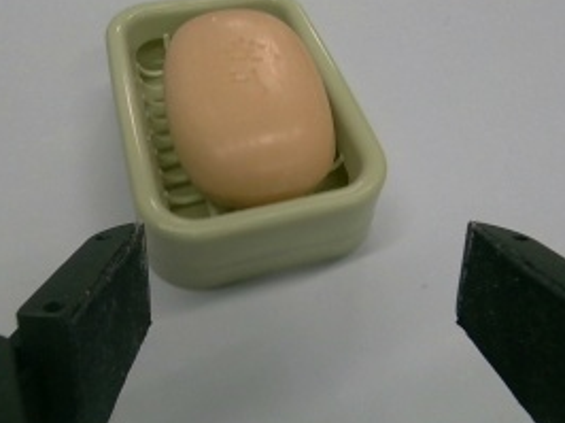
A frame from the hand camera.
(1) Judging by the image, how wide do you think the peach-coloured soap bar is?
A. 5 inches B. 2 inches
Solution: B.
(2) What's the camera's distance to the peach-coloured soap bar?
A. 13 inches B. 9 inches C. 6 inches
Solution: C.
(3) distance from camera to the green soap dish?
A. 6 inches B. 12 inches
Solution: A.
